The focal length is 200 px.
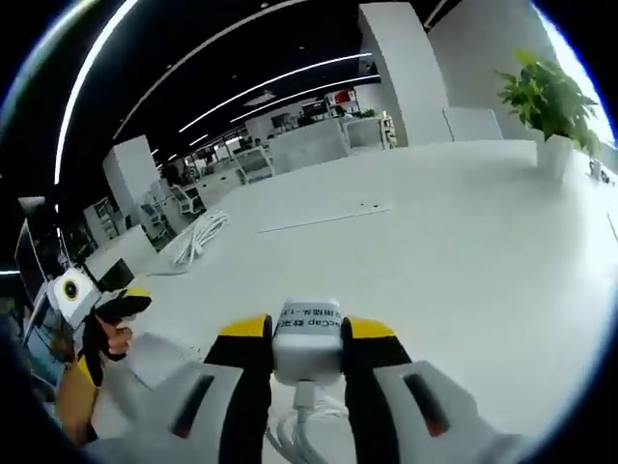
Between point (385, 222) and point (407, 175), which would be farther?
point (407, 175)

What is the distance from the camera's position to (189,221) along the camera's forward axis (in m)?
3.254

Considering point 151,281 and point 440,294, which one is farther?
point 151,281

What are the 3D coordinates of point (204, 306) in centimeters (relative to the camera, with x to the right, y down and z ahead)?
(-16.0, 11.7, 27.1)

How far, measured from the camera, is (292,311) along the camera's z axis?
10.2 centimetres

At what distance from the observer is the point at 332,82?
406.6 centimetres

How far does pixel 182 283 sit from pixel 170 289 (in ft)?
0.114

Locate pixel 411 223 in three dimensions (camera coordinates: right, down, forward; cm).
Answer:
(16.5, -1.2, 29.3)

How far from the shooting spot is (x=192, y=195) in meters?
2.996

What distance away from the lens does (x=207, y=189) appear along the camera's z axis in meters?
2.783

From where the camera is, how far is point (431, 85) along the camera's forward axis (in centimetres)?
162.4

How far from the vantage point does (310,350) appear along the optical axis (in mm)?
78

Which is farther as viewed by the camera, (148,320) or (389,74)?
(389,74)

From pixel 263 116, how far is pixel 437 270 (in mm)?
5469

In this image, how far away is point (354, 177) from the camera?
1.910ft

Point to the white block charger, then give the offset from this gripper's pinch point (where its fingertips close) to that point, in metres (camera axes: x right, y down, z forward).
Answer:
(309, 335), offset (-0.011, -0.008, -0.043)

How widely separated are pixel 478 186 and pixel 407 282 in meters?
0.320

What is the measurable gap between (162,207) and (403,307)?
13.606 feet
